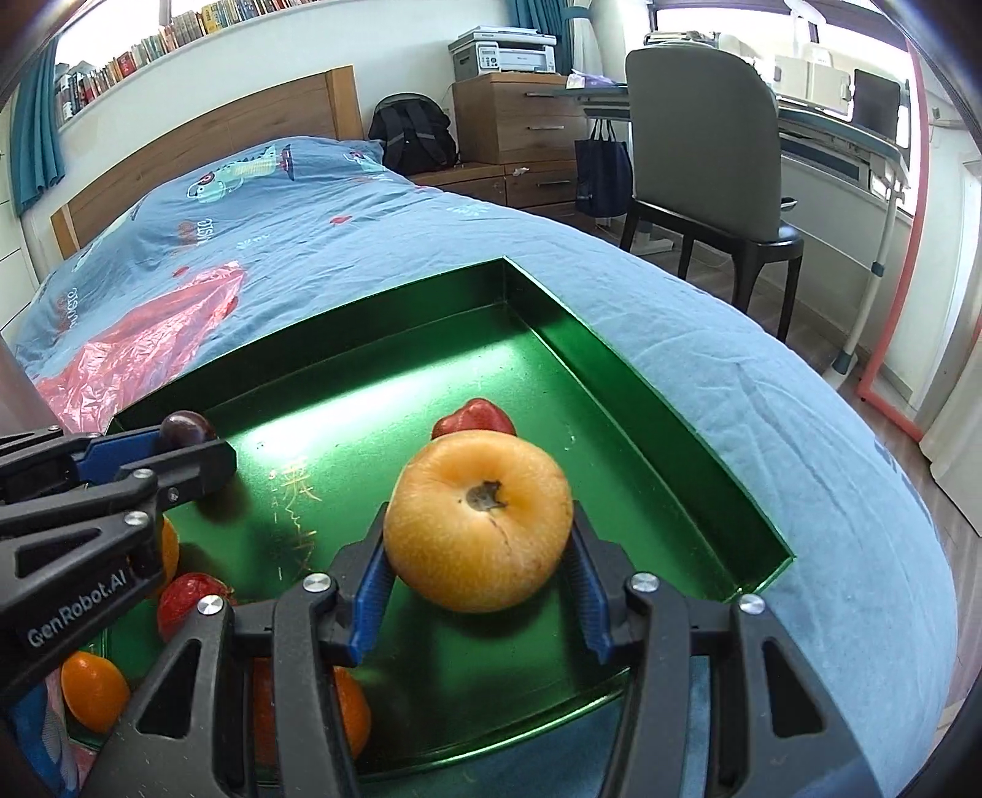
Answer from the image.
Input: What's the grasp width for the large yellow pear?
Output: 4.8cm.
Input: need distance the chair seen at (700, 154) to the large yellow pear seen at (479, 522)
Output: 91.8cm.
Input: How far from the camera would you say the large yellow pear is?
Output: 8.6cm.
